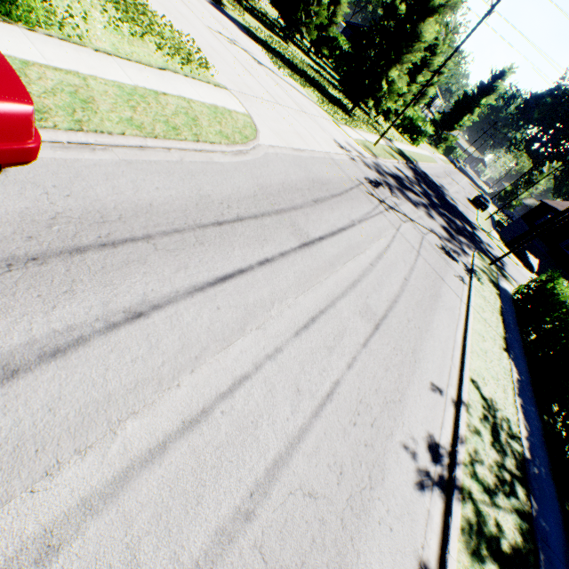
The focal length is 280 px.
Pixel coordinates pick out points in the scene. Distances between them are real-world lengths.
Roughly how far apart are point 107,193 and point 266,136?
6965 millimetres

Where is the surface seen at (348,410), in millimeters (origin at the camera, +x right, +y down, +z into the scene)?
(1102, 2150, 4863)

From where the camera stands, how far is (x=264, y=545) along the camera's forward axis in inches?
121

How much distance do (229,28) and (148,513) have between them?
22.9 meters

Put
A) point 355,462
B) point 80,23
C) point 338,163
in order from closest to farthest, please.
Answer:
1. point 355,462
2. point 80,23
3. point 338,163

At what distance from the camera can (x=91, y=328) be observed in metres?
3.34

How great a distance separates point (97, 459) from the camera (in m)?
2.71

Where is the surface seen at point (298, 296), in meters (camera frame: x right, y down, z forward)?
(0.28, 0.25, 5.88)

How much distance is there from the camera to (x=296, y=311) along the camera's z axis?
18.3 feet

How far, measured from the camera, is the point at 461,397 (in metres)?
7.05

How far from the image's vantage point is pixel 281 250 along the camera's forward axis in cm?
652

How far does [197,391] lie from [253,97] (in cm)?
1241

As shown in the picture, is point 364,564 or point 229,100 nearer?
point 364,564

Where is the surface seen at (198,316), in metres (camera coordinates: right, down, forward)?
(-1.28, 0.48, 4.25)

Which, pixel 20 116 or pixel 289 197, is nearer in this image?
pixel 20 116

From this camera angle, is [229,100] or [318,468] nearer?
[318,468]

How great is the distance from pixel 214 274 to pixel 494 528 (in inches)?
263

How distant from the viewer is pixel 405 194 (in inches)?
707

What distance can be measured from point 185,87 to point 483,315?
13889 millimetres

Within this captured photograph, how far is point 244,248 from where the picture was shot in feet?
19.1

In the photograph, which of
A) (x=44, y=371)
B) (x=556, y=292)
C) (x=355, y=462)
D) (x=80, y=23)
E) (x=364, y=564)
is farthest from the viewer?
(x=556, y=292)

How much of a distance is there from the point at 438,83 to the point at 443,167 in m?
13.7

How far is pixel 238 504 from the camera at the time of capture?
3150mm
